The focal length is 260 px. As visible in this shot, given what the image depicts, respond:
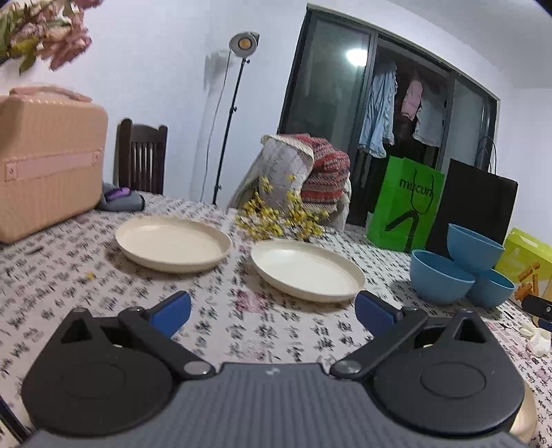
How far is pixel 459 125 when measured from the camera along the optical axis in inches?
81.86

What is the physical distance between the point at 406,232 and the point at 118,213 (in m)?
0.792

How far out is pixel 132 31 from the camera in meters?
0.602

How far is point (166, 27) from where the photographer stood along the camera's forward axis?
80.5cm

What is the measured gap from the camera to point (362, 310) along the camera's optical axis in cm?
12.7

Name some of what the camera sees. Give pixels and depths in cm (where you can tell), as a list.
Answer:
- pink suitcase [48,162]
- green bag [405,203]: 68.5 cm
- black bag [476,207]: 61.6 cm

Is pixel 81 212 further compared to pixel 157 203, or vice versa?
pixel 157 203

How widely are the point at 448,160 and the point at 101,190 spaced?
286.2 cm

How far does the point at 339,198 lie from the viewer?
4.168ft

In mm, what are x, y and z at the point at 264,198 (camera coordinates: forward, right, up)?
(1242, -45, 151)

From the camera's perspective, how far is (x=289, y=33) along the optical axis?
1.697 meters

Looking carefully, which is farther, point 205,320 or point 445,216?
point 445,216

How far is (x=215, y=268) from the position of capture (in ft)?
1.325

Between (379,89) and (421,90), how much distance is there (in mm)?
528

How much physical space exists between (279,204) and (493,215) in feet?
2.799

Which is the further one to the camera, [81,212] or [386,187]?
[386,187]

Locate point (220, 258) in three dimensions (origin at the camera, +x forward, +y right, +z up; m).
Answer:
(0.382, -0.081, -0.044)

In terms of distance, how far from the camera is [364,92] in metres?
1.958
